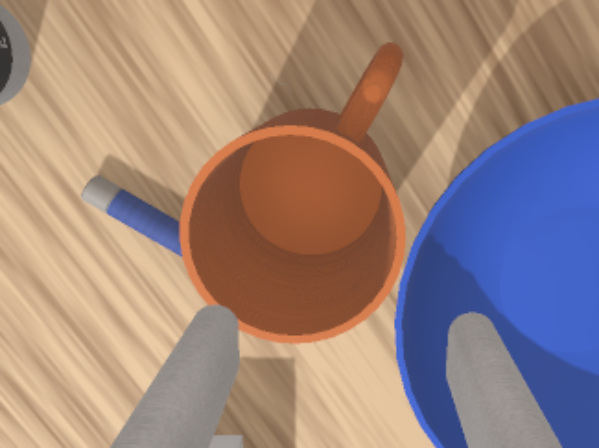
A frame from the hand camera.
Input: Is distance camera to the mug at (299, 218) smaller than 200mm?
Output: no
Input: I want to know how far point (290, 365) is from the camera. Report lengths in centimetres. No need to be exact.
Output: 30cm
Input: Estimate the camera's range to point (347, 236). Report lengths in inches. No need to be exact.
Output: 11in
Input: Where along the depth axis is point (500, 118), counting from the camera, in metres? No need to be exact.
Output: 0.26m
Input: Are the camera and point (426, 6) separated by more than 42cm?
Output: no
